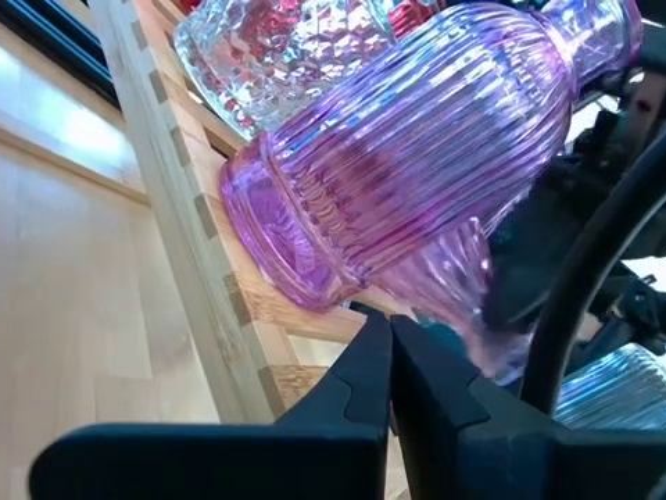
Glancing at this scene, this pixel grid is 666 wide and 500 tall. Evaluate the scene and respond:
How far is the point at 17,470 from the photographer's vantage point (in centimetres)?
20.7

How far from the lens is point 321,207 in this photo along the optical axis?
5.00 inches

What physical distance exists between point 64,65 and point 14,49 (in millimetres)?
50

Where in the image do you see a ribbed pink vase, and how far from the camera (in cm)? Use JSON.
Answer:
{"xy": [425, 153], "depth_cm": 12.2}

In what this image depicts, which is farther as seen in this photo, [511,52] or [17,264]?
[17,264]

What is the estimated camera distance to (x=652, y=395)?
10.66 inches

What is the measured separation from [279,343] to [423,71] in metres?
0.082

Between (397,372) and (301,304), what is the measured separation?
5.9 cm

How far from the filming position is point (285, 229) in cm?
13.0

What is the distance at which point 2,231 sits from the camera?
0.271 metres

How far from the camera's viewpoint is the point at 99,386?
0.271m

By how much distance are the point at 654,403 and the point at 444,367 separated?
27.5cm

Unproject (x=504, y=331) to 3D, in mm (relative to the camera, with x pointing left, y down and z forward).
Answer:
(-77, 37, 200)

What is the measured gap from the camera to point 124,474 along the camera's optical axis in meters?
0.036

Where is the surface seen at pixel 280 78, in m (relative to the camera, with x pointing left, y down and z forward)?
(0.019, -0.062, 0.164)

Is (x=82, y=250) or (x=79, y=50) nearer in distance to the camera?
(x=82, y=250)

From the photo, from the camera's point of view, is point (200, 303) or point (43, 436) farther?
point (43, 436)

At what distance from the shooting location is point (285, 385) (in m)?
0.106
